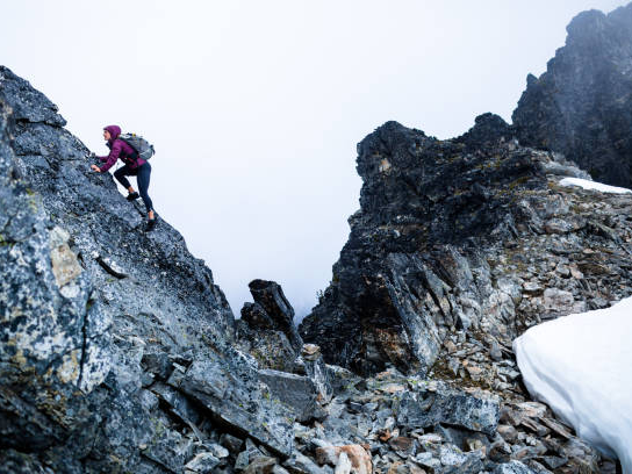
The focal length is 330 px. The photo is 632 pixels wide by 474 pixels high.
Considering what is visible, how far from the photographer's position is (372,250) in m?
39.4

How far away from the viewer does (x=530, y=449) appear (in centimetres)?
929

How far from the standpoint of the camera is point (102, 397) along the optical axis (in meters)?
4.68

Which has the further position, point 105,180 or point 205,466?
point 105,180

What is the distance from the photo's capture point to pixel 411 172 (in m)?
45.5

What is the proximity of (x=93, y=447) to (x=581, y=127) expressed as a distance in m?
72.1

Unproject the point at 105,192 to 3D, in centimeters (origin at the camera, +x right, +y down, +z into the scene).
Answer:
(-695, -147, 1054)

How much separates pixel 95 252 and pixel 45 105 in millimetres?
6511

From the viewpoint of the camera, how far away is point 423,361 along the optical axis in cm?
1518

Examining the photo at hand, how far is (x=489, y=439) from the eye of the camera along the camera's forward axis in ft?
30.9

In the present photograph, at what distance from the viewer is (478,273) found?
20075mm

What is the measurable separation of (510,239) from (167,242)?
22272 mm

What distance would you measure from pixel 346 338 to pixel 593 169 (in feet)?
181

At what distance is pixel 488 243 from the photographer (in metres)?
23.4

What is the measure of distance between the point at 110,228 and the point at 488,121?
4678cm

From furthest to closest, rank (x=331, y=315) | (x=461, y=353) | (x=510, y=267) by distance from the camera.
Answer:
(x=331, y=315), (x=510, y=267), (x=461, y=353)

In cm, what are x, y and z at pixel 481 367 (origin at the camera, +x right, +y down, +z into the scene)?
(716, 566, 1432)

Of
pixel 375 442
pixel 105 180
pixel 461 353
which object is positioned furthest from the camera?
pixel 461 353

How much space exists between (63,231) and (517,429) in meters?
12.9

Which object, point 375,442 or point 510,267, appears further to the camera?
point 510,267

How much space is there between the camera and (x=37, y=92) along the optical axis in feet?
37.3

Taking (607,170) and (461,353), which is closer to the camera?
(461,353)

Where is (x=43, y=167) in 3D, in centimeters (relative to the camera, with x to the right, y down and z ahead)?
(-823, -209, 960)
